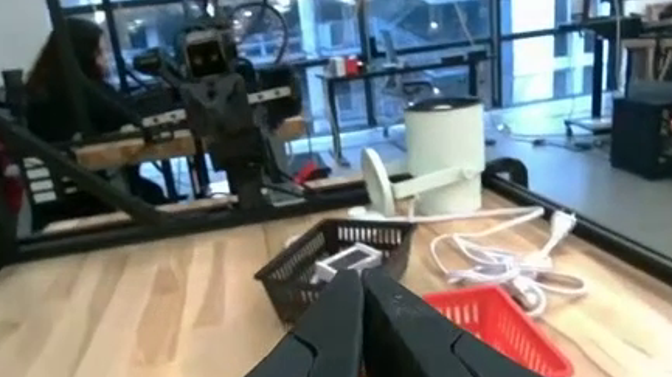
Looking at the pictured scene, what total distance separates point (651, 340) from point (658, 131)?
3.167 m

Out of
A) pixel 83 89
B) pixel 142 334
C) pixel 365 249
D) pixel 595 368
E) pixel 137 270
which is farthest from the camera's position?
pixel 83 89

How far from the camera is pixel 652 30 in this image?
3528mm

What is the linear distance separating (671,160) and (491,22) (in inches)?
91.80

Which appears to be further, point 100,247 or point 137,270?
point 100,247

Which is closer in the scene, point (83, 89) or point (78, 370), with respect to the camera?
point (78, 370)

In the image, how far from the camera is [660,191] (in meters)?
2.909

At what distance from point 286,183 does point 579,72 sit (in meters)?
5.111

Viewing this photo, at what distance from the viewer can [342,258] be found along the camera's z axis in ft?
1.720

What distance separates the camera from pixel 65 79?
5.853ft

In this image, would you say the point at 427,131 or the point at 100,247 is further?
the point at 100,247

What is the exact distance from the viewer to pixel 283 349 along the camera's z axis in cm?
6.9

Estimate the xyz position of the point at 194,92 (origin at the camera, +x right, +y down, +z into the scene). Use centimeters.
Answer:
(-16.9, -11.4, 59.9)

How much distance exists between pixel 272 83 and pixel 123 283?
1.003ft

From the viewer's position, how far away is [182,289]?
56.4 cm

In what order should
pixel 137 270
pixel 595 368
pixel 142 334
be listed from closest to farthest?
1. pixel 595 368
2. pixel 142 334
3. pixel 137 270

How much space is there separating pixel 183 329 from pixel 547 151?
3906 mm

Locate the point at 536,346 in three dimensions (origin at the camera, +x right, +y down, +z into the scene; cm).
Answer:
(12.8, 10.2, 32.2)

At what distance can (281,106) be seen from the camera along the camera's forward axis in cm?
68.0

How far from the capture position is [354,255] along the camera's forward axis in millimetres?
531

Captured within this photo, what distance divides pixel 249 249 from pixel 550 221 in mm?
378

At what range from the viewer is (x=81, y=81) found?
5.916ft

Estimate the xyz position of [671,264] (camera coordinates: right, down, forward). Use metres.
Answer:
(0.310, 0.071, 0.469)
